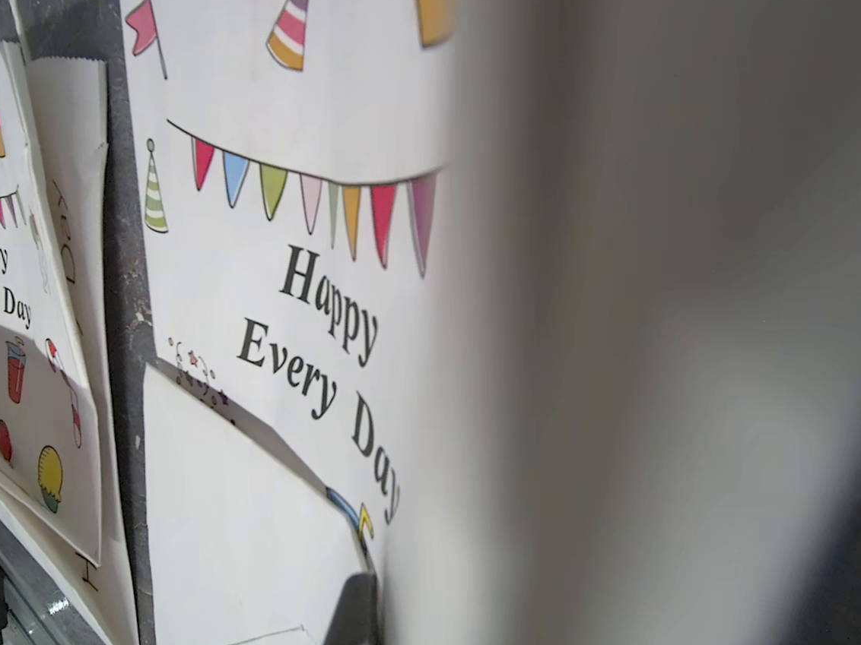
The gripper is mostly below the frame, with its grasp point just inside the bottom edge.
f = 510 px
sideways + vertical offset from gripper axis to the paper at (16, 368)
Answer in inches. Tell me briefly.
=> It's 7.5 in left and 1.8 in down.
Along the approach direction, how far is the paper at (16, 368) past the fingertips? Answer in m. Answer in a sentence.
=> For the fingertips to be even with the paper at (16, 368), the arm must advance 0.161 m.
